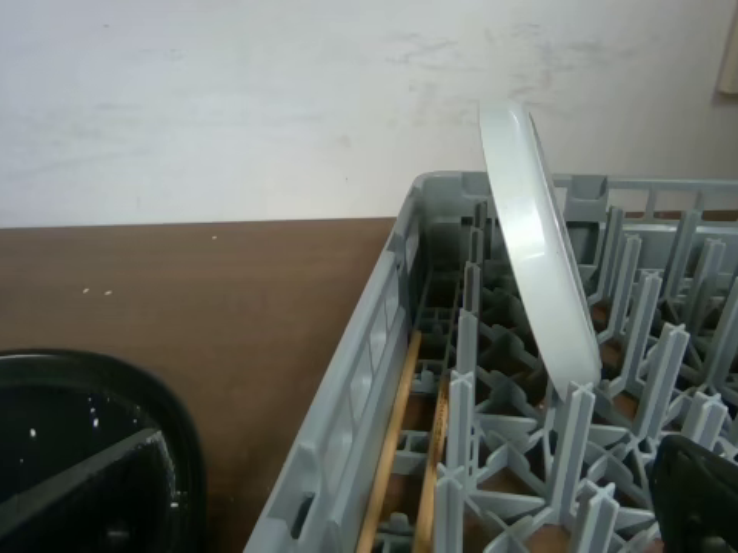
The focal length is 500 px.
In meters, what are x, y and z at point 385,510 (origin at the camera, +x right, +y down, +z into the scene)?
(0.009, 0.126, 0.268)

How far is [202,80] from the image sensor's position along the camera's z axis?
0.567 metres

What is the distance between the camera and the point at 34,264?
0.581 metres

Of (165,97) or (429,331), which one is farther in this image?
(165,97)

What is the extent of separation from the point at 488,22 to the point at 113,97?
1.397ft

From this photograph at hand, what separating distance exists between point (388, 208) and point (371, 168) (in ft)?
0.179

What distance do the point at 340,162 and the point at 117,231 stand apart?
297mm

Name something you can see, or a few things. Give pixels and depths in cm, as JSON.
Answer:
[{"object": "plate", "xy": [537, 261], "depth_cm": 21.6}]

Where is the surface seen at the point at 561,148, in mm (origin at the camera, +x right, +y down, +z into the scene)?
(227, -151, 569)

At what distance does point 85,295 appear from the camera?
1.684 ft

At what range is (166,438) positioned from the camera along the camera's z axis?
0.329 metres

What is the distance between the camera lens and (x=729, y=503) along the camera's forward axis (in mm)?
68

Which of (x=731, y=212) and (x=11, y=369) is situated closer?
(x=11, y=369)

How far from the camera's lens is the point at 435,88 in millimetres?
550

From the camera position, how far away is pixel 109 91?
1.906ft

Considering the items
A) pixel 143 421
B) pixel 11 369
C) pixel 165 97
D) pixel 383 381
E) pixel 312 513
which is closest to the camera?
pixel 312 513

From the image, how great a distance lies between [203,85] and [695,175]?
22.98 inches

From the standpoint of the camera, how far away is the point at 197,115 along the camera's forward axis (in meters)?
0.587
